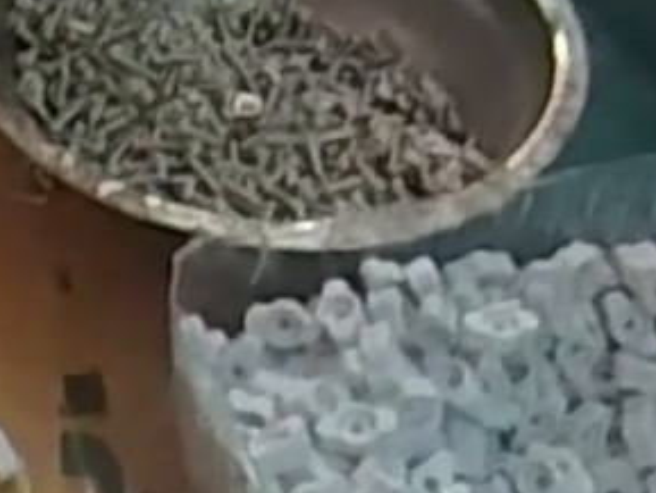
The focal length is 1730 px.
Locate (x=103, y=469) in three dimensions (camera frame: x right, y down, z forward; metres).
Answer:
(-0.042, 0.042, 0.325)

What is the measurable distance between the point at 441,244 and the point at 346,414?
0.148 ft

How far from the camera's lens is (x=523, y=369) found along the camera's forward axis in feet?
1.060

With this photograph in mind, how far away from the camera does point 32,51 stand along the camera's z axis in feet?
1.187

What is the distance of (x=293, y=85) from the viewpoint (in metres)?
0.368

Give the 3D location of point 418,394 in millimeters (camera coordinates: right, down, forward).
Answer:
(15, 26, 304)

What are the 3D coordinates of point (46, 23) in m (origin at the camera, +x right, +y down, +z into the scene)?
(-0.060, -0.047, 0.363)

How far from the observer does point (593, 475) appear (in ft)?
1.069

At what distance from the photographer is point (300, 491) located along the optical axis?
0.918 ft

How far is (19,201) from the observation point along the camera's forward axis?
1.201ft

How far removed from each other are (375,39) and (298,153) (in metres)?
0.053

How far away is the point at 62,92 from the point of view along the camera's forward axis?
0.357 m

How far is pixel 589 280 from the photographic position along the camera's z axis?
1.095ft

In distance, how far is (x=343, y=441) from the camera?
11.51 inches

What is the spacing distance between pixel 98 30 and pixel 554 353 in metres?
0.115
